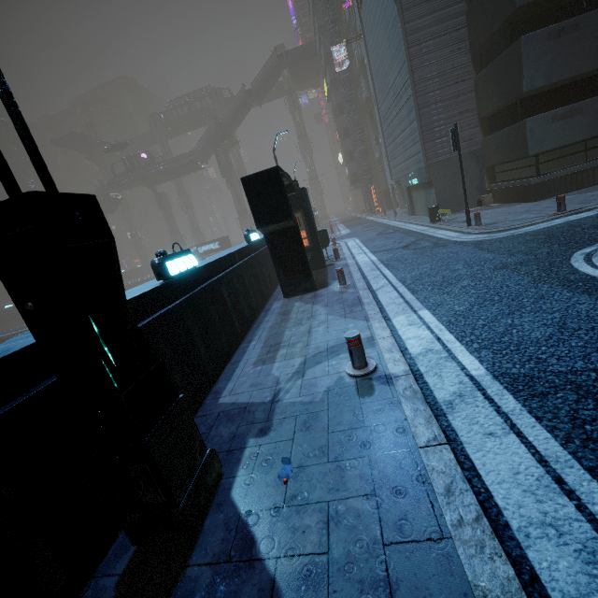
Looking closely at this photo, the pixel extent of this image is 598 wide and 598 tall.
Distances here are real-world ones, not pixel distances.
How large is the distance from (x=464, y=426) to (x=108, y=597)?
3.42 meters

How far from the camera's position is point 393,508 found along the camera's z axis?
7.91 feet

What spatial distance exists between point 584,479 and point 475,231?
10924 mm

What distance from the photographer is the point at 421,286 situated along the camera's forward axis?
286 inches

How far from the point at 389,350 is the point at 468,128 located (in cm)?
1726

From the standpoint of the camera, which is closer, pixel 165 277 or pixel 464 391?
pixel 464 391

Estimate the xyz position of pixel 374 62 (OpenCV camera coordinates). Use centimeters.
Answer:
(558, -1758, 2219)

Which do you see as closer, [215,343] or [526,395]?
[526,395]

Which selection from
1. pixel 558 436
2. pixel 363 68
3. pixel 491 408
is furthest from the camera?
pixel 363 68

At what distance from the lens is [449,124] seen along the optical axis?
16.3 meters

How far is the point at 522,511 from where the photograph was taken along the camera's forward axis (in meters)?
2.15

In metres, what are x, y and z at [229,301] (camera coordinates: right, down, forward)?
(-1.64, 0.05, 7.03)

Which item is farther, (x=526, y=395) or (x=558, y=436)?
(x=526, y=395)

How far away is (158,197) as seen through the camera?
61156 mm

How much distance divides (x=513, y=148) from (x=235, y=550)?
18.0 m

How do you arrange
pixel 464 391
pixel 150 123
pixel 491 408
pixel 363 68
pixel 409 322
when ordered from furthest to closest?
pixel 150 123, pixel 363 68, pixel 409 322, pixel 464 391, pixel 491 408

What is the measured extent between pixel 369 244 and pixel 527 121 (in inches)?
322

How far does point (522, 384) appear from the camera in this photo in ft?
10.8

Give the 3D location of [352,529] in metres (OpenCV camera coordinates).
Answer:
(0.42, 1.81, 2.35)

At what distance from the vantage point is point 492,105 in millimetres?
14641

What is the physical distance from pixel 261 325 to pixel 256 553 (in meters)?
5.75

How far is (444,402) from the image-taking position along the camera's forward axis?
3412mm

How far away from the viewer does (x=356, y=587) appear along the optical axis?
1.99m
